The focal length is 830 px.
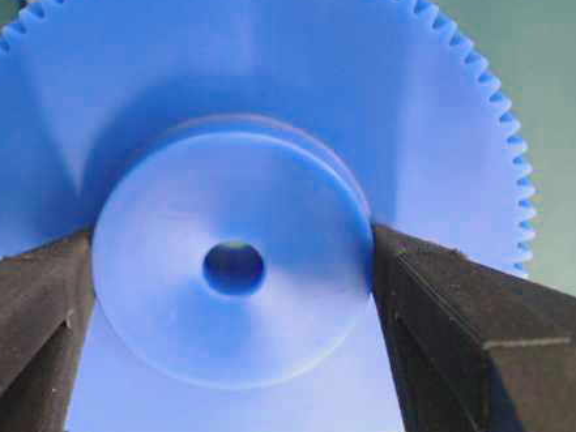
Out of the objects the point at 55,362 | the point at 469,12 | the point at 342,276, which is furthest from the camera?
the point at 469,12

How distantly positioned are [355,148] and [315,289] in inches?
1.19

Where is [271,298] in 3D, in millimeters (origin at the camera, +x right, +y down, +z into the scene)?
(-3, 16, 161)

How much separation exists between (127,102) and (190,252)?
0.032 meters

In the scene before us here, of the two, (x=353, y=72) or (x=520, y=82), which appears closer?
(x=353, y=72)

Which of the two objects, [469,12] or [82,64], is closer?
[82,64]

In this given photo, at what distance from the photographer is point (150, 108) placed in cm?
16.3

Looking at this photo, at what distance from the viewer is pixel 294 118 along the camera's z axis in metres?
0.165

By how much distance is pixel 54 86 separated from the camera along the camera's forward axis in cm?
16.0

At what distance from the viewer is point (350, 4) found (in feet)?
0.521

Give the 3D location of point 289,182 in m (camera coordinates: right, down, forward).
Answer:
(0.000, -0.006, 0.152)

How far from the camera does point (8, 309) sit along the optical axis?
0.379 ft

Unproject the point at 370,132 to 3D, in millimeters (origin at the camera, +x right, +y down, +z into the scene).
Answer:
(17, -17, 168)

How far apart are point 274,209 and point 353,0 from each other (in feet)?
0.141

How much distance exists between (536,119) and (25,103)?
24.6 cm

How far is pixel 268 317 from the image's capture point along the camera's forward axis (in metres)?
0.162

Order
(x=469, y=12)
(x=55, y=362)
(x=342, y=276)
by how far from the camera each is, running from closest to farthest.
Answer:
(x=55, y=362) < (x=342, y=276) < (x=469, y=12)

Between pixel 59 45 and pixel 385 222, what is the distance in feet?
0.245

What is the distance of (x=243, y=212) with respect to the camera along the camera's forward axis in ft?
0.506

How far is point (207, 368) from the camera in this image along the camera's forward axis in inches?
6.52

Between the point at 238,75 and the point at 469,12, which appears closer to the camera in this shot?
the point at 238,75

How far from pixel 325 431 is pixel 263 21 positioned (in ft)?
0.293

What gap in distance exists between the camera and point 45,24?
0.156 meters
